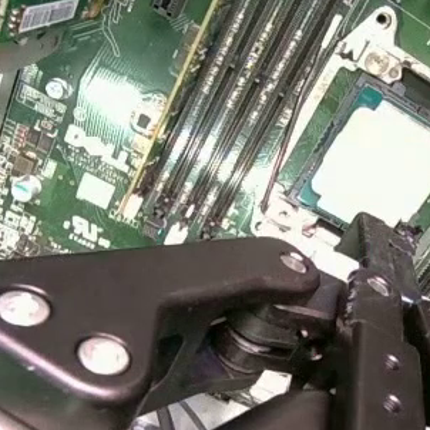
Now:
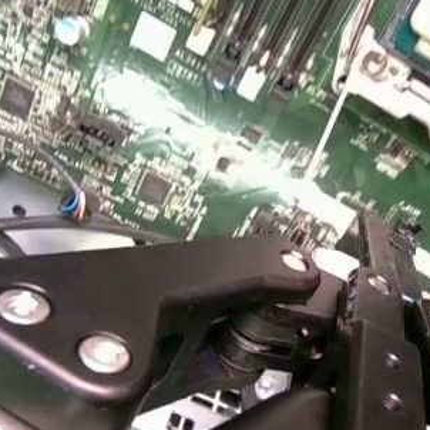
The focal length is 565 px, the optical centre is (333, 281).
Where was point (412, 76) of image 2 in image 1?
[317, 224]
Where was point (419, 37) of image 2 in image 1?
[320, 196]
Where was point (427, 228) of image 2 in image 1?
hidden
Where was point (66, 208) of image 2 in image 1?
hidden
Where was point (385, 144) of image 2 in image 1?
hidden
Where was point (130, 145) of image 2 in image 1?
hidden
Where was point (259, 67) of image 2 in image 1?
[186, 218]
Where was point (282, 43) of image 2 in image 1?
[206, 196]
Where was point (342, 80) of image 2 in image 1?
[259, 225]
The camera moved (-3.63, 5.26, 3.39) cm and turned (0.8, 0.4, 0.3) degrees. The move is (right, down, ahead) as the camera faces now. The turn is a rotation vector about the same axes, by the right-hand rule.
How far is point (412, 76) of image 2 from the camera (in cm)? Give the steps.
Match in image 1: (317, 224)
Lens distortion: small
Corrected for the turn = (317, 224) rotated by (-0.8, -0.4, -0.3) degrees = (313, 232)
Parallax in y = 232 − 76 = 156 px
Pixels from centre = 232 − 281 = -49 px
Depth = (focal length × move down − pixels from centre × move ahead) / parallax = (565 × 5.26 − (-49) × 3.39) / 156 = (2971.9 − (-166.11)) / 156 = 3138.01 / 156 = 20.1 cm
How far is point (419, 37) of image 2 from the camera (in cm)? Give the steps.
Match in image 1: (320, 196)
Lens distortion: small
Corrected for the turn = (320, 196) rotated by (-0.8, -0.4, -0.3) degrees = (316, 204)
Parallax in y = 204 − 37 = 167 px
Pixels from centre = 204 − 281 = -77 px
Depth = (focal length × move down − pixels from centre × move ahead) / parallax = (565 × 5.26 − (-77) × 3.39) / 167 = (2971.9 − (-261.03)) / 167 = 3232.93 / 167 = 19.4 cm
